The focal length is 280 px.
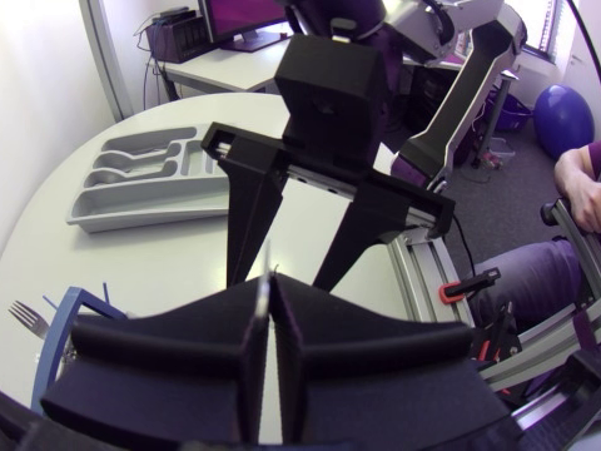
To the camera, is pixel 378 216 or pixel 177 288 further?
pixel 177 288

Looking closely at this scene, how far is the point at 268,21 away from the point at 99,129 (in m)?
0.923

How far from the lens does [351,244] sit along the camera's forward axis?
14.6cm

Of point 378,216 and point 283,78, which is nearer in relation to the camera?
point 283,78

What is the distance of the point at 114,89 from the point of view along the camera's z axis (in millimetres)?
678

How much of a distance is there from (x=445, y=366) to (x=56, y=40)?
3.830ft

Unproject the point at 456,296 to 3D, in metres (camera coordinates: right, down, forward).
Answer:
(0.225, 0.104, 0.357)

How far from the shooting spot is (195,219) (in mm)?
496

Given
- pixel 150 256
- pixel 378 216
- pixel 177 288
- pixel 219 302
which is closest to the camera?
pixel 219 302

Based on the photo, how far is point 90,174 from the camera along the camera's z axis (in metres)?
0.495

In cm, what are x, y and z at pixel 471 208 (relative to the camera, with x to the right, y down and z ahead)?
(104.5, -8.2, 150.5)

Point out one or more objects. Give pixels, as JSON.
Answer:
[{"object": "organizer", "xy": [133, 207]}]

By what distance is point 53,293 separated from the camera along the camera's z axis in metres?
0.372

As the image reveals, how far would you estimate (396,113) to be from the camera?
214.2 centimetres

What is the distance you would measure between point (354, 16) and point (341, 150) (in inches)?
2.97

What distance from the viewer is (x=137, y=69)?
3.780 ft

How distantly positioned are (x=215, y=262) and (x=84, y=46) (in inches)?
41.72

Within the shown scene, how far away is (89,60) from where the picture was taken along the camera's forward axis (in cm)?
75.9
